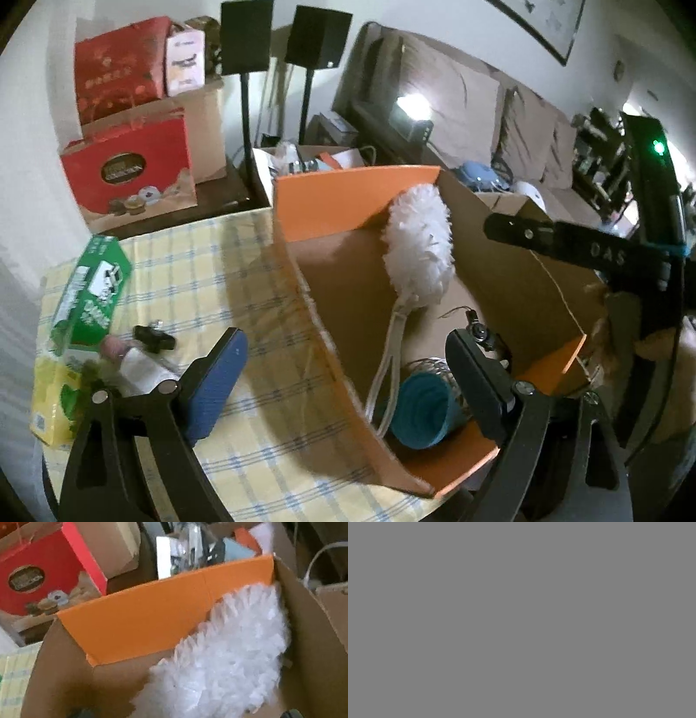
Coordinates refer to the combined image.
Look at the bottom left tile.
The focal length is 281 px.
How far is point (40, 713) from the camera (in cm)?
22.6
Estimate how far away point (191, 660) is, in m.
0.22
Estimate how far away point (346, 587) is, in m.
0.25
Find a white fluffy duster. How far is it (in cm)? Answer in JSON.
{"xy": [211, 679], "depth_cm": 20.9}
